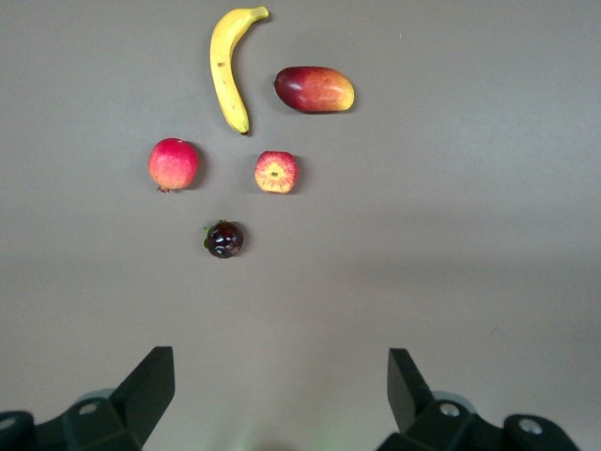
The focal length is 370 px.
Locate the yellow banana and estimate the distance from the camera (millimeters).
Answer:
[225,71], 549 millimeters

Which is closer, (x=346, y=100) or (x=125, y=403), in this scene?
(x=125, y=403)

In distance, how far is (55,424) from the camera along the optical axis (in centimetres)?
10.5

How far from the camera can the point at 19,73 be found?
1.927ft

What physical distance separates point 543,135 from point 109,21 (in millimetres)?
722

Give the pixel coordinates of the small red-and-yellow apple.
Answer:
[276, 174]

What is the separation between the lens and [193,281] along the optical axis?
2.119ft

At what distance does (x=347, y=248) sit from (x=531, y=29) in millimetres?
449

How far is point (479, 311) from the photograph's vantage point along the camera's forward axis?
64.5cm

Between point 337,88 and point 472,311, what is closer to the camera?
point 337,88

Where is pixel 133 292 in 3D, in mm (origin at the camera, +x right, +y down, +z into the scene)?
(-305, 114, 652)

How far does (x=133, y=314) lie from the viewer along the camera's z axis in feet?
2.16

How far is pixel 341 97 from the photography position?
0.54m

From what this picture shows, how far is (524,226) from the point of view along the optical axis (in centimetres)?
61.7

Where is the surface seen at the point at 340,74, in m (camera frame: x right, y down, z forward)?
(0.056, -0.233, 0.545)

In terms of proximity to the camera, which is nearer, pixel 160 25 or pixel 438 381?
pixel 160 25

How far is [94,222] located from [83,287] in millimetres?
125

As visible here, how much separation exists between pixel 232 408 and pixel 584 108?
80.3cm

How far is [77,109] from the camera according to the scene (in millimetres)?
596
